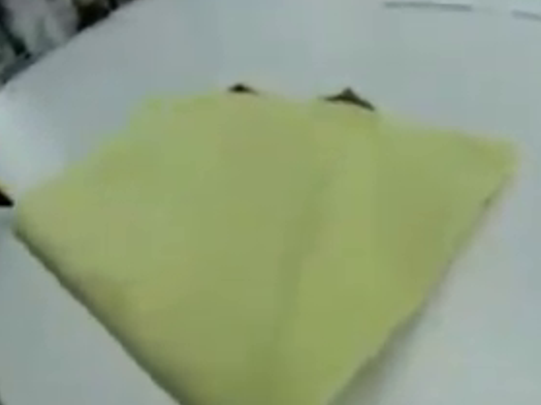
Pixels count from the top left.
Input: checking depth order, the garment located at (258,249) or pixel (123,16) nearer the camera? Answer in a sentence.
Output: The garment located at (258,249) sits closer.
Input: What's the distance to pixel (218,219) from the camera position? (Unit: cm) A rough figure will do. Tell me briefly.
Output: Approximately 23 centimetres.
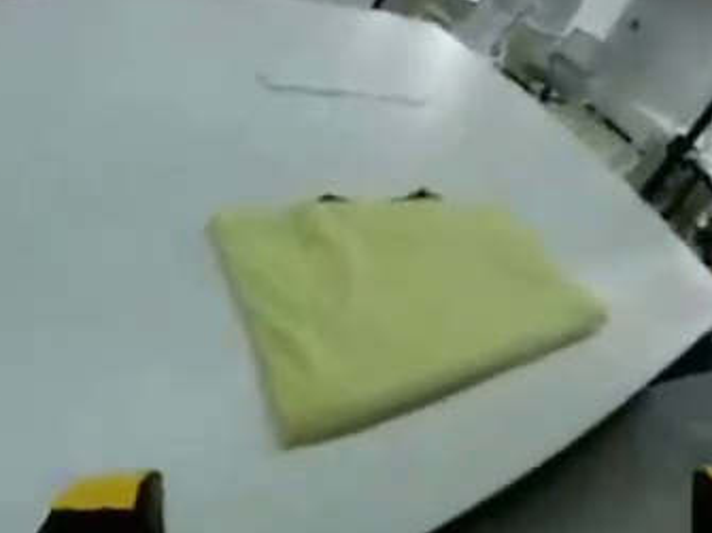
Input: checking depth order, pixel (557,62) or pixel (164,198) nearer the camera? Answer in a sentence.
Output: Pixel (164,198) sits closer.
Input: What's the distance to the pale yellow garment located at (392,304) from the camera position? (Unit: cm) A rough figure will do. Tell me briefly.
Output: Approximately 37 centimetres.
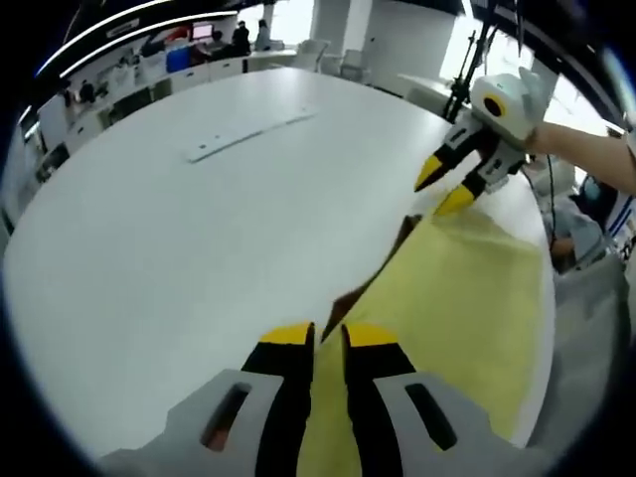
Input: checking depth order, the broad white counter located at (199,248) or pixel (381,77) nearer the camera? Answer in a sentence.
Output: The broad white counter located at (199,248) sits closer.
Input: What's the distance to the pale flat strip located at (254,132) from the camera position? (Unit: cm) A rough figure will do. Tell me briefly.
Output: Approximately 30 centimetres.
